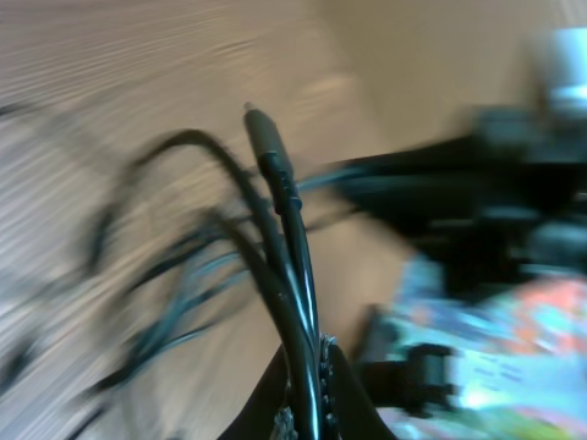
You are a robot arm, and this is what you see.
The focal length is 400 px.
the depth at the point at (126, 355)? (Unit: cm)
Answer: 37.6 centimetres, roughly.
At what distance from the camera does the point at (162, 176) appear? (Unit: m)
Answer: 0.456 metres, roughly.
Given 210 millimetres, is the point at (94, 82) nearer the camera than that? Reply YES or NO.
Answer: NO
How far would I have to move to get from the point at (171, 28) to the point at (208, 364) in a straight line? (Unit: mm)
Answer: Straight line: 424 millimetres.
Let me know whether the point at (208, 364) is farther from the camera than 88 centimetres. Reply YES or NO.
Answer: NO
